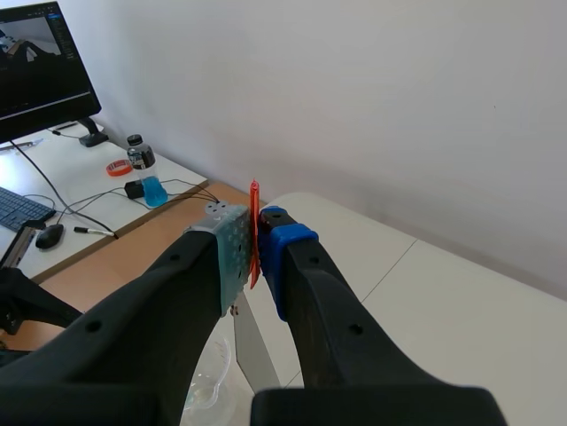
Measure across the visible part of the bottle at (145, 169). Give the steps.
Real span ≈ 22.9 cm
Opposite edges: (133, 135), (159, 205)
Span in pixels = √((159 - 133)² + (205 - 135)²) = 75 px
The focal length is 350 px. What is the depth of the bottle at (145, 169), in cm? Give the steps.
Depth = focal length × real span / span in pixels = 350 × 22.9 / 75 = 106.9 cm
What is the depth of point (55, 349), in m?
0.06
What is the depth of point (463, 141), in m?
0.57
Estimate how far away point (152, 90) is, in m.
1.16
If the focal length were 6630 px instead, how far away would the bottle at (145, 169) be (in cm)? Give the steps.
Depth = focal length × real span / span in pixels = 6630 × 22.9 / 75 = 2024.4 cm
